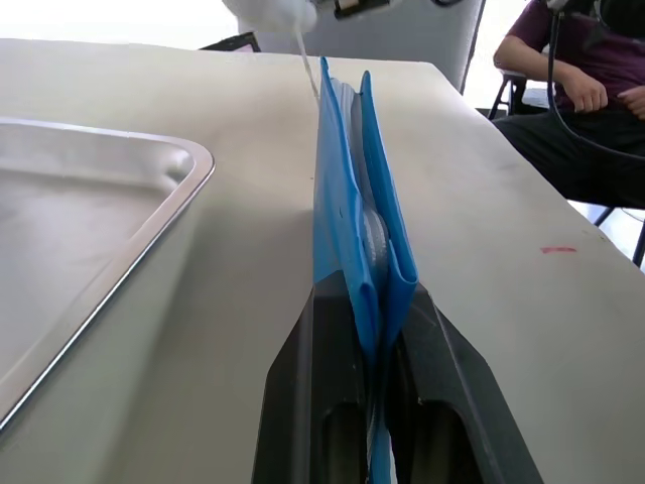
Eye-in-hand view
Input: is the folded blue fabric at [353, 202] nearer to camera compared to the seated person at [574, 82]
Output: yes
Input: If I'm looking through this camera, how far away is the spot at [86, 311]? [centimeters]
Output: It's 13.6 cm away.
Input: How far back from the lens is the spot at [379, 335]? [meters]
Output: Its depth is about 0.069 m.
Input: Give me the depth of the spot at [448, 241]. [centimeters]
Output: 22.2 cm, roughly.
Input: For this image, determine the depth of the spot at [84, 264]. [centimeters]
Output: Maybe 19.9 cm.
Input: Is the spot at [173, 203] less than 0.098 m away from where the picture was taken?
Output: no
